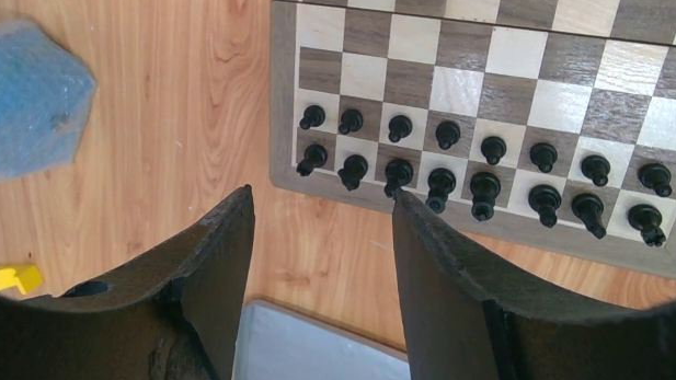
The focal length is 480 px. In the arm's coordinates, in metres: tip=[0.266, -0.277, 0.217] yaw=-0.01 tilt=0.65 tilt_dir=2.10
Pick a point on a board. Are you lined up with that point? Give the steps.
Board: at (462, 19)
Going straight down, the gripper lands at: (424, 82)
Offset right in the picture ≈ 0.020 m
Offset up in the picture ≈ 0.040 m
Picture right, in the arm's axes = (cos(yaw), sin(yaw)) = (cos(-0.01), sin(-0.01)) = (1.000, -0.010)
Picture up, in the arm's axes = (-sin(yaw), cos(yaw)) = (0.010, 1.000)
Move = offset right × picture right + offset up × picture up = 0.020 × (1.000, -0.010) + 0.040 × (0.010, 1.000) = (0.020, 0.040) m
Target = tip + move = (0.266, -0.277) + (0.020, 0.040) = (0.286, -0.237) m
Length of the move = √(0.020² + 0.040²) = 0.045 m
Lined up (within 0.02 m)? 0.045 ≥ 0.02, so no
